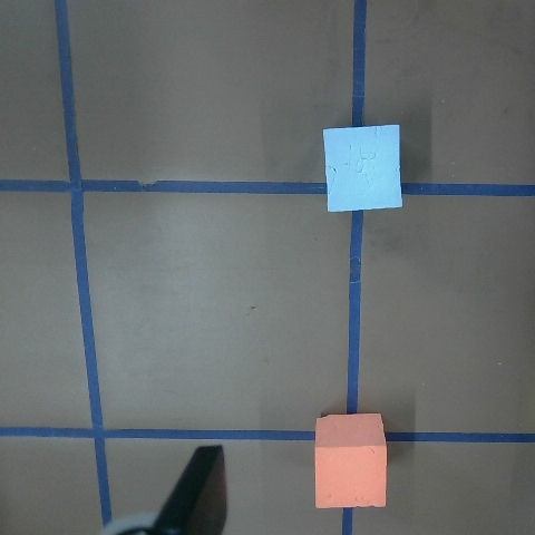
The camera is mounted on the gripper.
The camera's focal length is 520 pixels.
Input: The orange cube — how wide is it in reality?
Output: About 2.4 inches
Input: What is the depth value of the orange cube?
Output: About 17.3 inches
